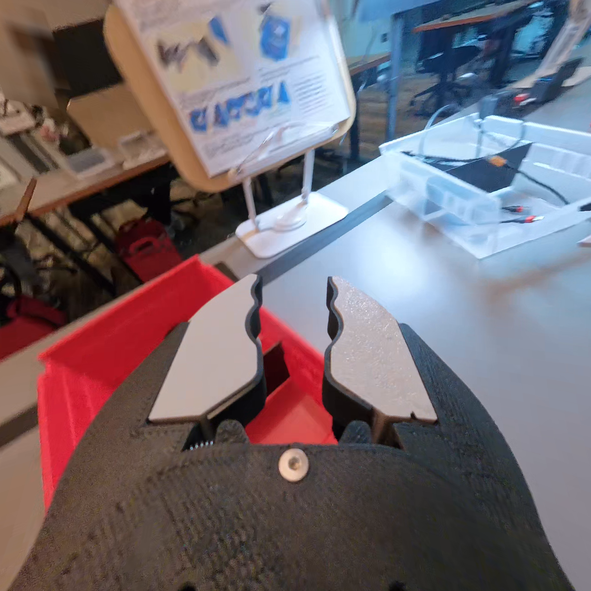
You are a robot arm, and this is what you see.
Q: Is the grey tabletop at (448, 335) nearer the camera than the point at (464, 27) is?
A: Yes
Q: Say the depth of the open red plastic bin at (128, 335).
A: About 33.5 centimetres
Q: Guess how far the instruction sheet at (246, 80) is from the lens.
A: About 37.5 centimetres
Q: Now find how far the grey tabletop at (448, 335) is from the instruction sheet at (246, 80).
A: About 46.4 centimetres
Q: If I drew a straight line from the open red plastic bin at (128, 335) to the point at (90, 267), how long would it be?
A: About 174.6 centimetres
